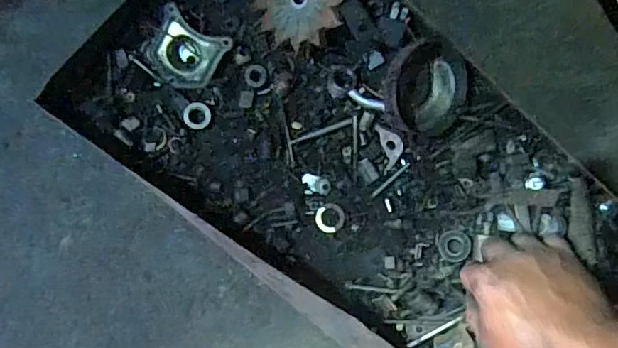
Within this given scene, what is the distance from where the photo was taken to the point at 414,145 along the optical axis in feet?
1.793

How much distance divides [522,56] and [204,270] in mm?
418

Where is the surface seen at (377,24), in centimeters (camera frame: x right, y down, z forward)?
(6.9, -14.8, 53.7)

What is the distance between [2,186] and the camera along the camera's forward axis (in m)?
0.582

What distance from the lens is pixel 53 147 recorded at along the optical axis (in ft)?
1.894

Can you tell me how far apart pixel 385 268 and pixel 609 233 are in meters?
0.241

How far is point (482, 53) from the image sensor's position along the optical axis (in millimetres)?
588

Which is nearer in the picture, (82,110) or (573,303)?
(573,303)

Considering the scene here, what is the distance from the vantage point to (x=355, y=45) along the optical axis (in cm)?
53.9

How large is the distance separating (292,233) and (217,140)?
12.3 cm

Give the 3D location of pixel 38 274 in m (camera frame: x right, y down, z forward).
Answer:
(-0.284, 0.107, 0.576)

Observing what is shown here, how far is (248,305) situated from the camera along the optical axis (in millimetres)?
568

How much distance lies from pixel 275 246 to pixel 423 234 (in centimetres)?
15.3

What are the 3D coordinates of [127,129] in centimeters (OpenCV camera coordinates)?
(-18.3, -4.4, 55.3)

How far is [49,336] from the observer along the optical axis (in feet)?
1.875

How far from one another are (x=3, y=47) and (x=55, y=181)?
0.490ft

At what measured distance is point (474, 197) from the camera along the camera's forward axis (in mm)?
540

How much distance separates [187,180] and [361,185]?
178mm

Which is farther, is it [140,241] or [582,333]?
[140,241]

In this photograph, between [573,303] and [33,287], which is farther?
[33,287]

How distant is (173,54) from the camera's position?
552mm
